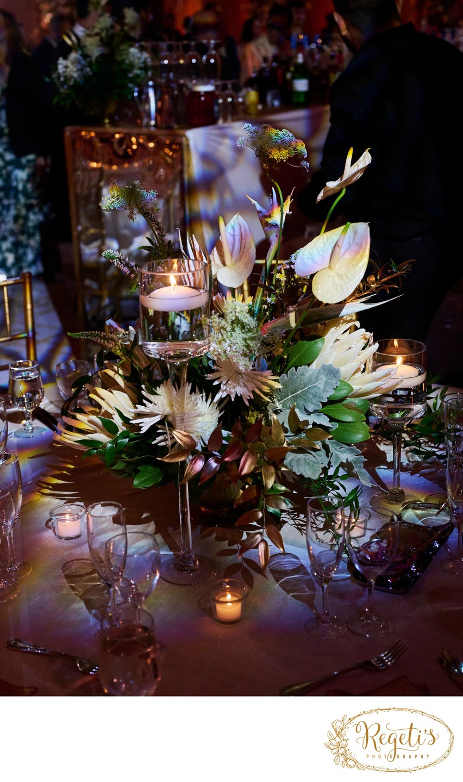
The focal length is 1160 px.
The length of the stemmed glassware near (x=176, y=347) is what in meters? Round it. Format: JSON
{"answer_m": 0.5}

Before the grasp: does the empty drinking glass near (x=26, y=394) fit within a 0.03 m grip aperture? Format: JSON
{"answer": false}

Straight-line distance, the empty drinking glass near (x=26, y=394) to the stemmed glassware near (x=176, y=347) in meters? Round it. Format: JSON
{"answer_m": 0.8}

